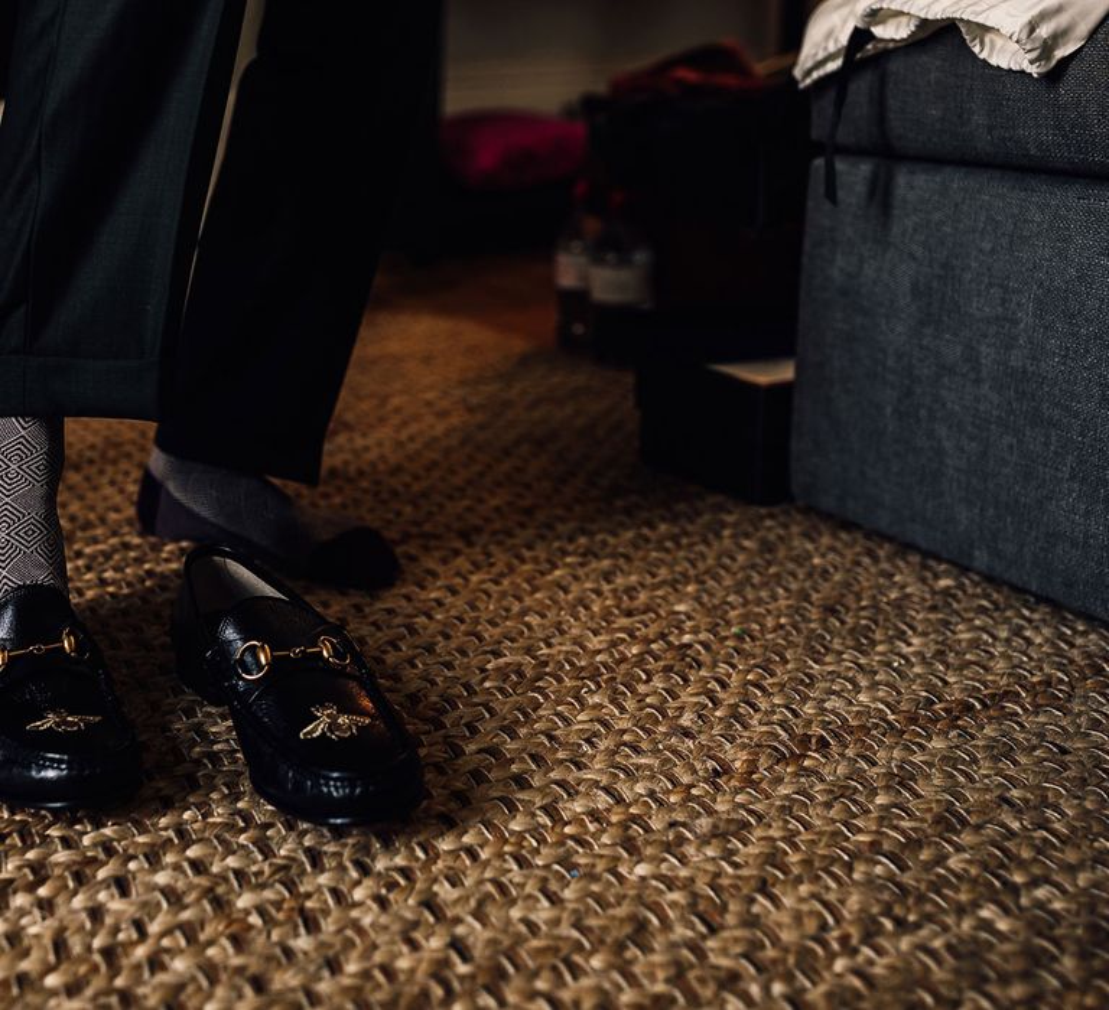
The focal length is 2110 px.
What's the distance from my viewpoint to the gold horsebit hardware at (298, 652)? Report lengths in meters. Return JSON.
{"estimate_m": 1.42}
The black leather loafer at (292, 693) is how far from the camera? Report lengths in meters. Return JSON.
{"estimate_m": 1.39}
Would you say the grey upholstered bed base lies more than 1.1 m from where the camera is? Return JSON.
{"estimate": true}
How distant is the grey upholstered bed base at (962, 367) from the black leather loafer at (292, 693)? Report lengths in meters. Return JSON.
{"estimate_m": 0.63}
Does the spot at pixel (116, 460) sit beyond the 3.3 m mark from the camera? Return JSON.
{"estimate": false}
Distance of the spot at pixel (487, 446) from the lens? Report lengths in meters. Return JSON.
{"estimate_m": 2.09}
